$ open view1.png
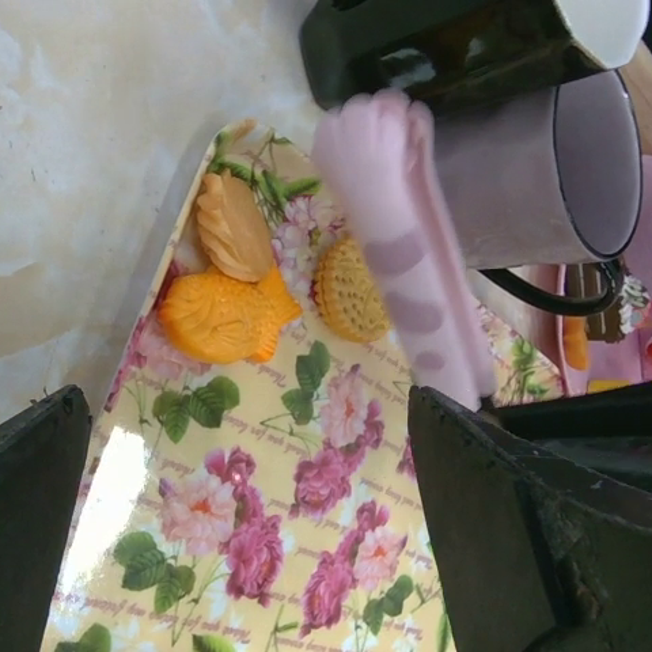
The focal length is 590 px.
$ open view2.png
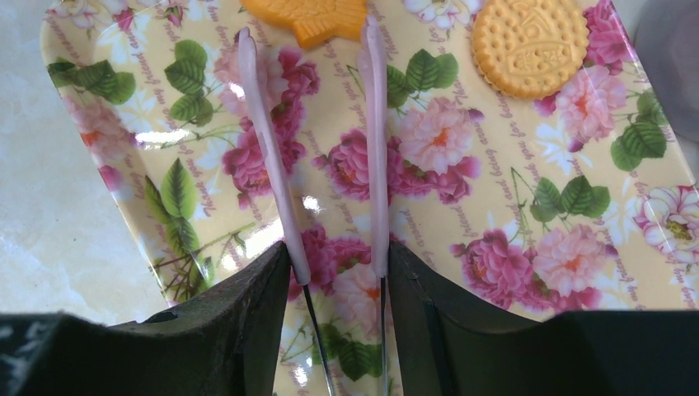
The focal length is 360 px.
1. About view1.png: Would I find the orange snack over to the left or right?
left
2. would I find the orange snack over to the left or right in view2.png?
right
